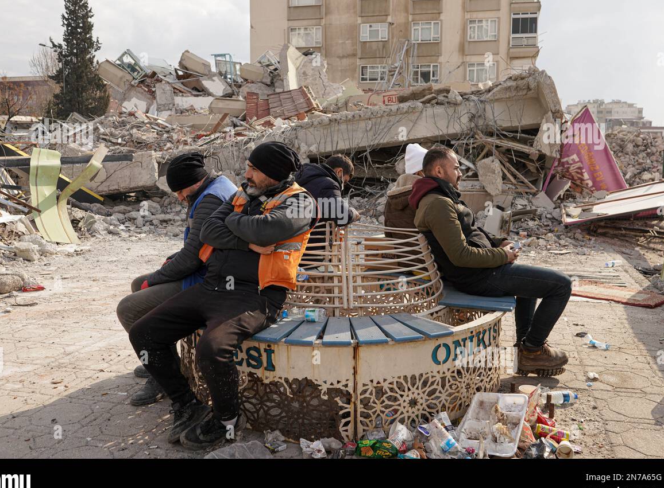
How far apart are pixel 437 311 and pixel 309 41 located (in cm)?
3577

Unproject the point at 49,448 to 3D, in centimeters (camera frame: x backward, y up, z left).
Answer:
(-292, -112, 154)

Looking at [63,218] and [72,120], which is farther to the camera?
[72,120]

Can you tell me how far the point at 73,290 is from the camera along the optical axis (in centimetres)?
679

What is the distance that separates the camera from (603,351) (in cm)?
447

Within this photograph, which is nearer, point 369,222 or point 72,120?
point 369,222

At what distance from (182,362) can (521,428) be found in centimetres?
213

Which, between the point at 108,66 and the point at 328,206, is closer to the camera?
the point at 328,206

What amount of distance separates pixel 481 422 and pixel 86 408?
8.00ft

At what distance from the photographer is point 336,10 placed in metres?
35.5

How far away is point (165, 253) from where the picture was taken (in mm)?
9634

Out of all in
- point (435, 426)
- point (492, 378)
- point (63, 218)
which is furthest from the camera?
point (63, 218)

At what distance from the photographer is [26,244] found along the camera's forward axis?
8469 millimetres

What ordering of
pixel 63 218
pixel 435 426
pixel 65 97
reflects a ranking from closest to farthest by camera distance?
pixel 435 426 < pixel 63 218 < pixel 65 97

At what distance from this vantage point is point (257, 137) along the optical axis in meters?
13.4

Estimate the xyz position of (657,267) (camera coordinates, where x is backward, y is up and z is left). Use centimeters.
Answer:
(-803, -34, -477)

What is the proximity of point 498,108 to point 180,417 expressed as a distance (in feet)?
35.7

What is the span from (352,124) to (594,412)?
9912 millimetres

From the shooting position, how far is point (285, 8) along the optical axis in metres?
36.3

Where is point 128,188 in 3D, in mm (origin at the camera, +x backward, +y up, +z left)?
(-13289, 1376, 5072)

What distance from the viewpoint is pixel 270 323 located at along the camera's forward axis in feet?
10.00

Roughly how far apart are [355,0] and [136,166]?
26.9 metres

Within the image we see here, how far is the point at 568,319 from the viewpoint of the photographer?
212 inches
